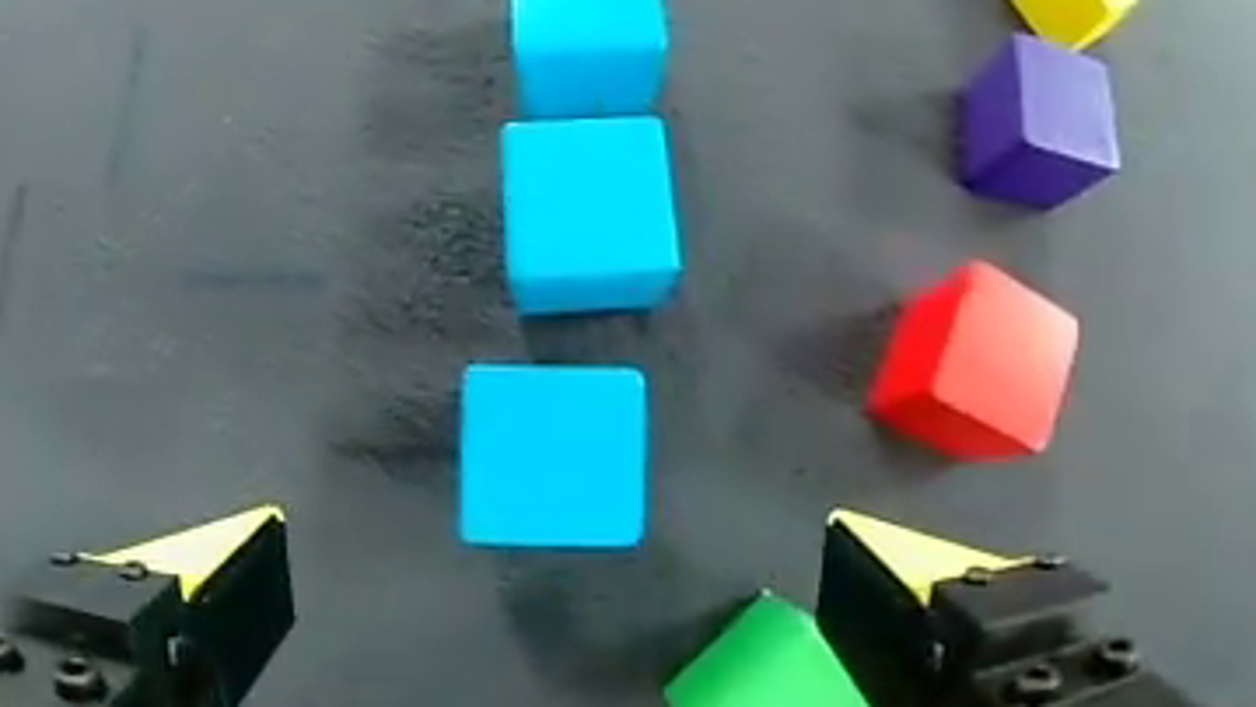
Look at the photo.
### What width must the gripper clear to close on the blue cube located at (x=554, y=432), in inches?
About 1.2 in.

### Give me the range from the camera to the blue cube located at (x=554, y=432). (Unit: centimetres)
About 11.9 cm.

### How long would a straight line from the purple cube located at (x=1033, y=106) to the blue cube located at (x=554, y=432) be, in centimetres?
My estimate is 12.5 cm.

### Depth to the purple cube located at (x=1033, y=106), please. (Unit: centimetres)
The camera is 13.7 cm from the purple cube located at (x=1033, y=106).

